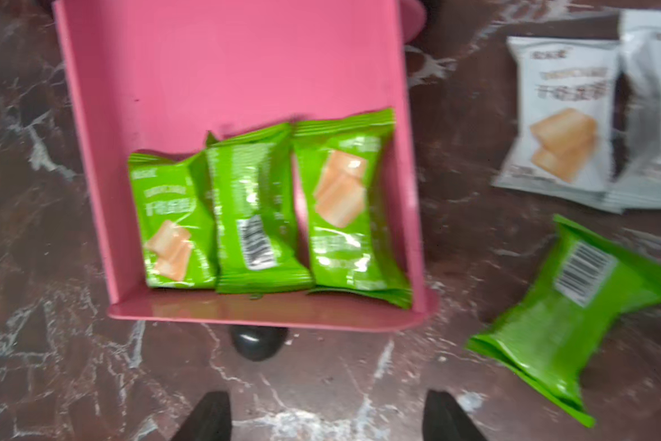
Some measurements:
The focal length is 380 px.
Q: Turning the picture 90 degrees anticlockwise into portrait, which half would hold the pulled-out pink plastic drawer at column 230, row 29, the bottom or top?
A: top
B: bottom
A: B
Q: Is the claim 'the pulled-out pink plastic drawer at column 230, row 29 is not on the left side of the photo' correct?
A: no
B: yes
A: A
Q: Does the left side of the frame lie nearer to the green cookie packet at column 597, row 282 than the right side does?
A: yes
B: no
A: B
